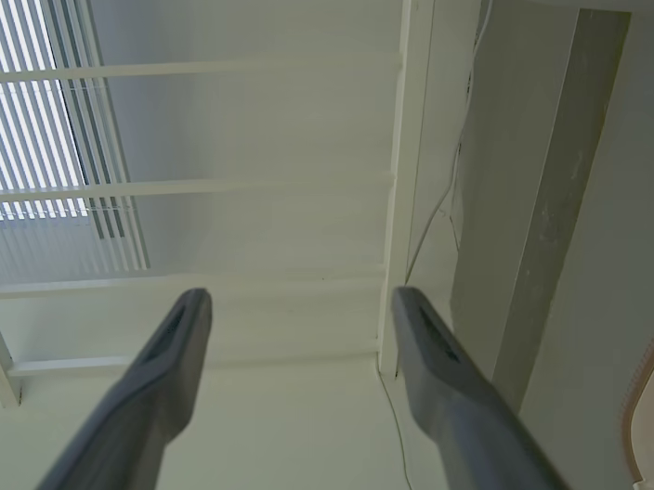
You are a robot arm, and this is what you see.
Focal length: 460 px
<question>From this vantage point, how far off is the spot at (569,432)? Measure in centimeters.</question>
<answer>Looks like 77.4 cm.</answer>
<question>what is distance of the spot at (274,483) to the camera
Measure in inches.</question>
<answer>Estimated at 36.5 in.</answer>
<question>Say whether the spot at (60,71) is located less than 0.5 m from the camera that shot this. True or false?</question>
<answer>False</answer>
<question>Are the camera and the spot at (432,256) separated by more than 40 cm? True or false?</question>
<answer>True</answer>
